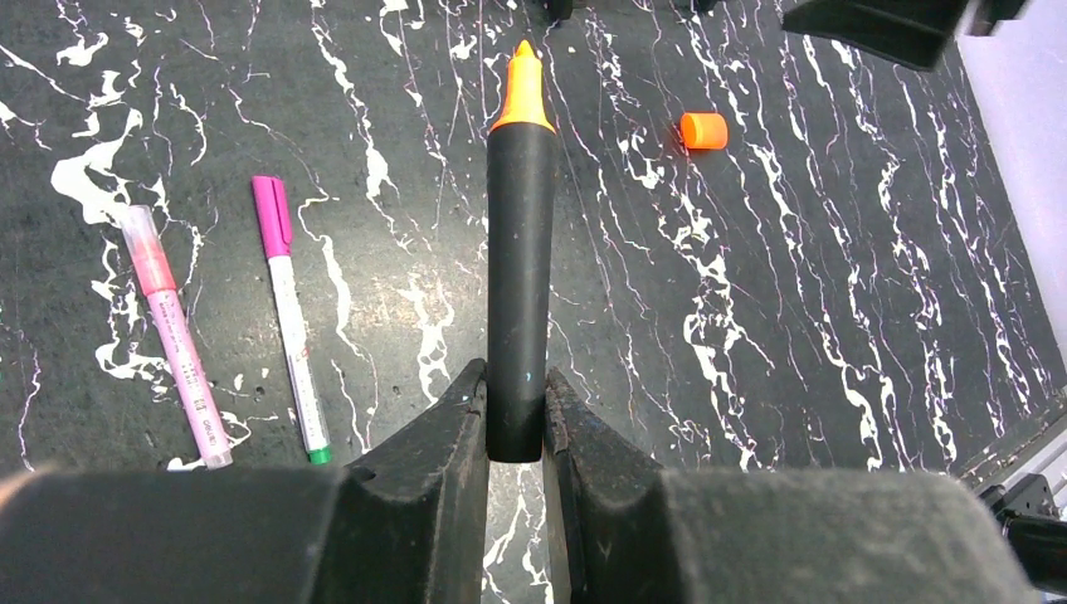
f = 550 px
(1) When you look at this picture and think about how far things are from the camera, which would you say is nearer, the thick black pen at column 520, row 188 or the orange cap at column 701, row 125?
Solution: the thick black pen
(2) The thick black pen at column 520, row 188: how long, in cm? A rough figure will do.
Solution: around 10 cm
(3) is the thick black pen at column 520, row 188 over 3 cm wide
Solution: no
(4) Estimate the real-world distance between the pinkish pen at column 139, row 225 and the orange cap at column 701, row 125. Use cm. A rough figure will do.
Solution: around 35 cm
